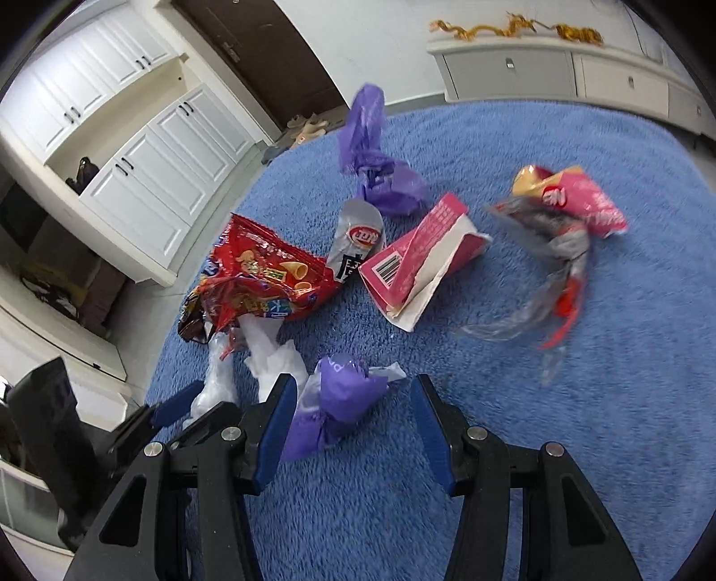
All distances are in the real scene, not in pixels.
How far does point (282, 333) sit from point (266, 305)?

~4.1cm

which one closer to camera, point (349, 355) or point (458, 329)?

point (458, 329)

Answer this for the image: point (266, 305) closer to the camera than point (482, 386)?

no

